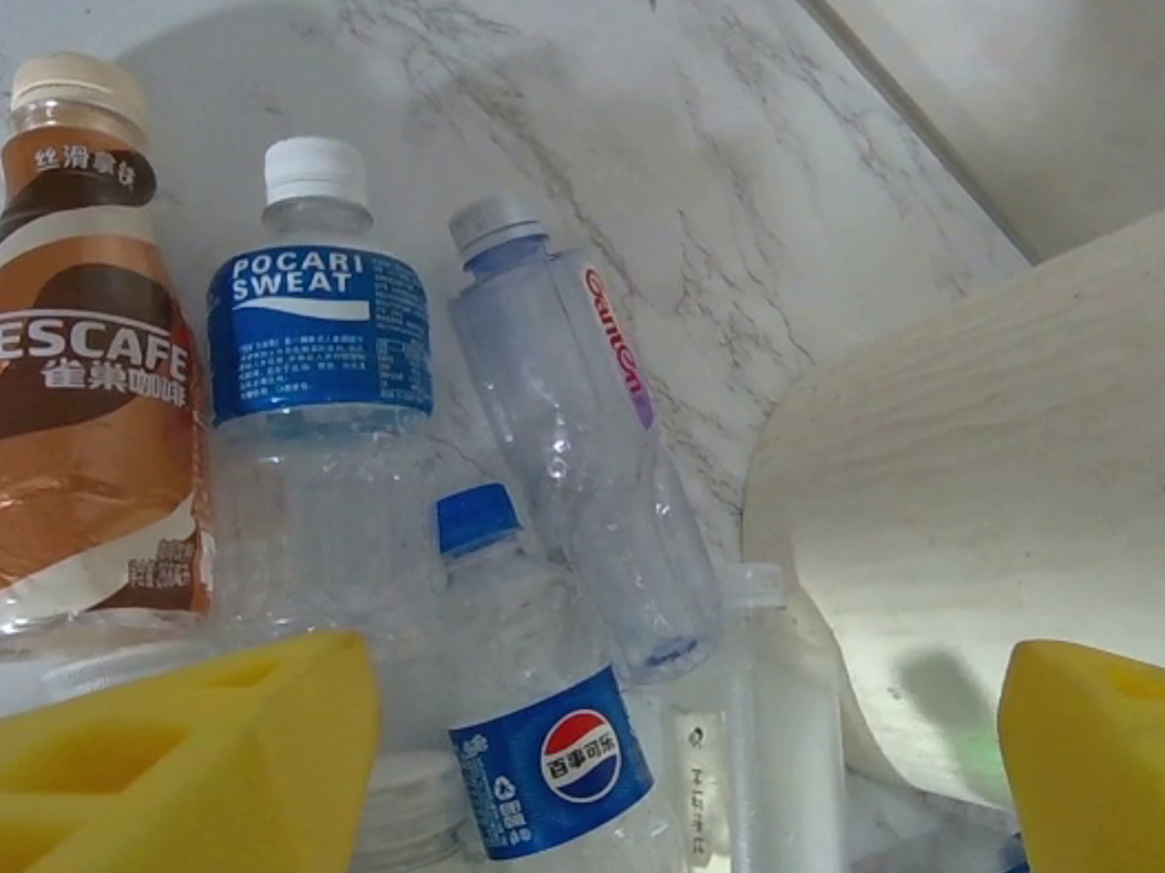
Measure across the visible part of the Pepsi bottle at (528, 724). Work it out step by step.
Actual size ≈ 5.2 cm
Endpoints: (454, 743), (620, 702)
Size in pixels = √((620 − 454)² + (743 − 702)²) = 171 px
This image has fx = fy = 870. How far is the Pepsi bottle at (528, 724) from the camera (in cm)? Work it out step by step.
Distance from the camera = focal length × actual size ÷ size in pixels = 870 × 5.2 ÷ 171 = 26.5 cm
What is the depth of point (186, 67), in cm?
29.2
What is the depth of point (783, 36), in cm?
48.8
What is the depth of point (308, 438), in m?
0.252
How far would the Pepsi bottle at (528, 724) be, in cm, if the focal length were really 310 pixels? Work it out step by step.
Distance from the camera = focal length × actual size ÷ size in pixels = 310 × 5.2 ÷ 171 = 9.4 cm
